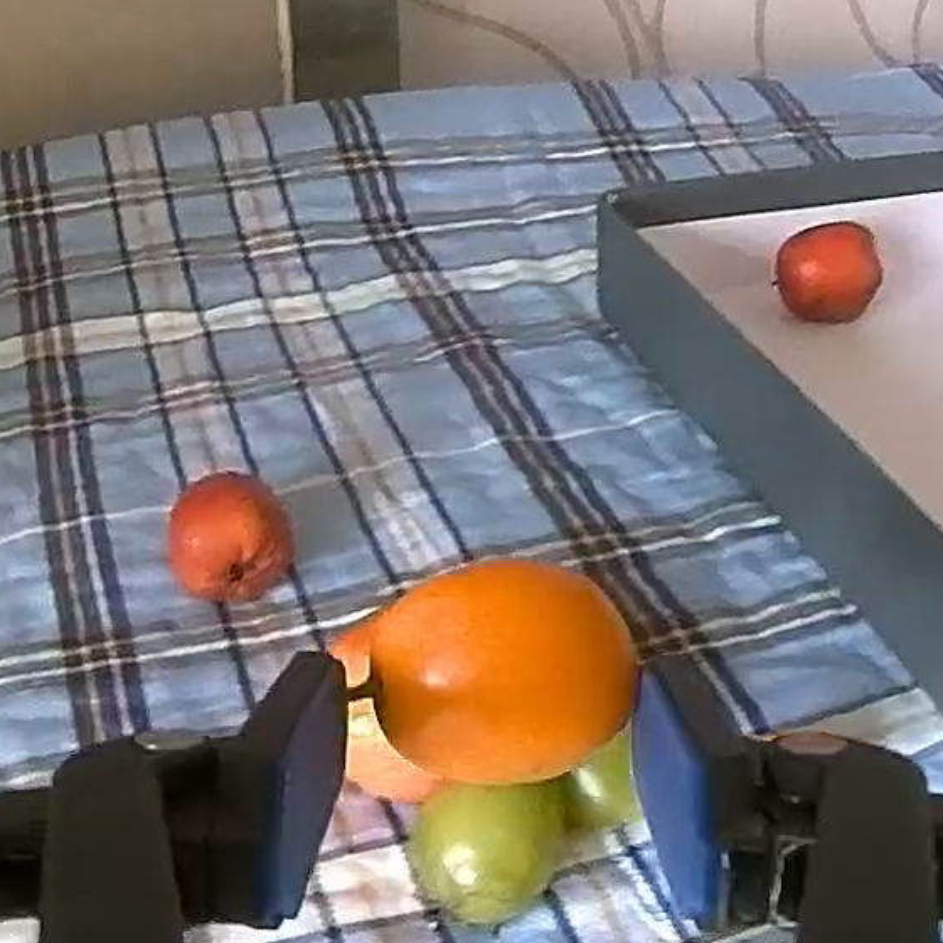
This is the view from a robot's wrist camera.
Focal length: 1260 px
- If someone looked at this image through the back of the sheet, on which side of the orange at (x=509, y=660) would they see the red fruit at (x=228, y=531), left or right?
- Right.
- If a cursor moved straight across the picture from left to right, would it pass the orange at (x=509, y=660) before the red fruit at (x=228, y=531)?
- No.
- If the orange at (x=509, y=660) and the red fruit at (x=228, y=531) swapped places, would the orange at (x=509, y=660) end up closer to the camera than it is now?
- No.
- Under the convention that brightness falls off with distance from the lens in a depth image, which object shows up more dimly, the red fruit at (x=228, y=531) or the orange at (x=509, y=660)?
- The red fruit.
